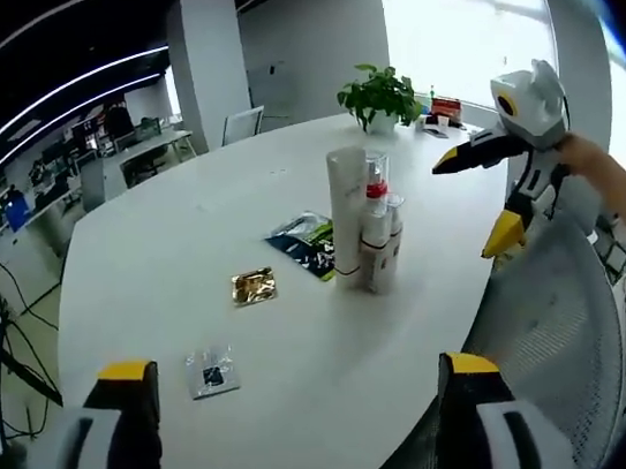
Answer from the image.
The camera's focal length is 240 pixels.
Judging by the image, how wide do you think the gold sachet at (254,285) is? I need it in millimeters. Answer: 65 mm
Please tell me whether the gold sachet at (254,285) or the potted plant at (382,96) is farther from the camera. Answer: The potted plant
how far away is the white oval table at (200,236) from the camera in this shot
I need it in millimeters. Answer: 472 mm
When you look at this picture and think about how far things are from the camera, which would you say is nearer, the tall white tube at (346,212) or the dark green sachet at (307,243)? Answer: The tall white tube
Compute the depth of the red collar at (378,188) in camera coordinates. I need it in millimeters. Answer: 270 mm
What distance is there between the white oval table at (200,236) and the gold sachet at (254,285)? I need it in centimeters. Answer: 19.9 cm
